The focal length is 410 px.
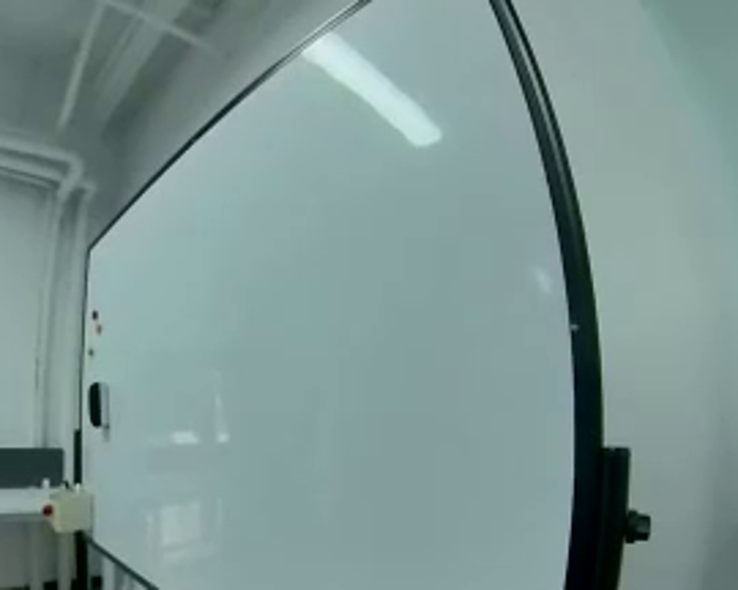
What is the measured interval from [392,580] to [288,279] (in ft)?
1.181

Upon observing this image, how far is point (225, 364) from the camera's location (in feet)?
1.835

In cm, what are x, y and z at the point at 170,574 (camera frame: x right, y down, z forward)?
(-32.3, 47.9, 54.1)

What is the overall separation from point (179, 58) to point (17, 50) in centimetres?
114.6

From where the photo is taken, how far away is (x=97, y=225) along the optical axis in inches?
100.42

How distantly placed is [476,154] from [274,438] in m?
0.374

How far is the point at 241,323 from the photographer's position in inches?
21.88

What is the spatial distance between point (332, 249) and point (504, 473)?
0.293 metres

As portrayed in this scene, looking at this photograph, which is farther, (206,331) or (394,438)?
(206,331)

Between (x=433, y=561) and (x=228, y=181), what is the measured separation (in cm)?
59.9

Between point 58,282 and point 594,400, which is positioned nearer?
point 594,400

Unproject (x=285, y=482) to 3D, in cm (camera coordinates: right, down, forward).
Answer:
(-9.0, 21.7, 44.2)

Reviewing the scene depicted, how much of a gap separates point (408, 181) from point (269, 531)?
16.90 inches

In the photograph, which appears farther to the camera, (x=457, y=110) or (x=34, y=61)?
(x=34, y=61)

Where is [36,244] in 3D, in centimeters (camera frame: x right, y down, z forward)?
(-213.3, -47.2, 222.3)

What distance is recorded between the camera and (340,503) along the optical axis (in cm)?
39.3

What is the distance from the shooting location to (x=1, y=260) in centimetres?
199.9

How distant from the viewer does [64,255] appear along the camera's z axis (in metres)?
2.339

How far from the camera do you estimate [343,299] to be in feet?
1.500

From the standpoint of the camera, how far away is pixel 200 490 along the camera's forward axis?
0.536 meters

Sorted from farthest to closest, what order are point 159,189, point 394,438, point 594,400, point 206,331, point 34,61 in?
1. point 34,61
2. point 159,189
3. point 206,331
4. point 394,438
5. point 594,400

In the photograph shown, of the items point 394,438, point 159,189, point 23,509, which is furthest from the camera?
point 23,509

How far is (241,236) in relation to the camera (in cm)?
59.3
